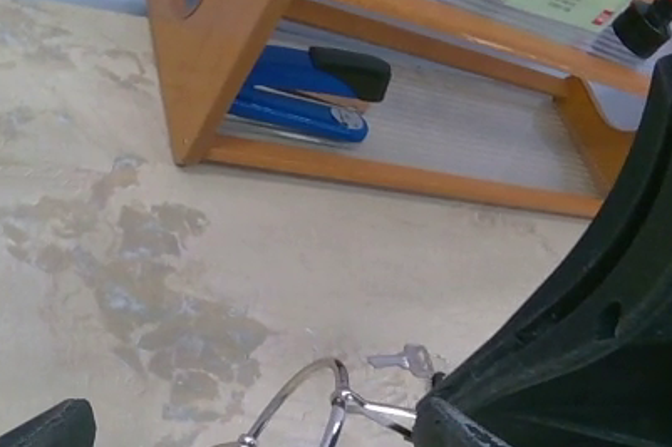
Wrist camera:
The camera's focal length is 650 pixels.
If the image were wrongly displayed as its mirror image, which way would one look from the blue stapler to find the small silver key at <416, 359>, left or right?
left

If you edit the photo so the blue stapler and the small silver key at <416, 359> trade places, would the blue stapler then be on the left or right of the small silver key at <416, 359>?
right

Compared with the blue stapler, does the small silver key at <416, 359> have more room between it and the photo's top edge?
yes

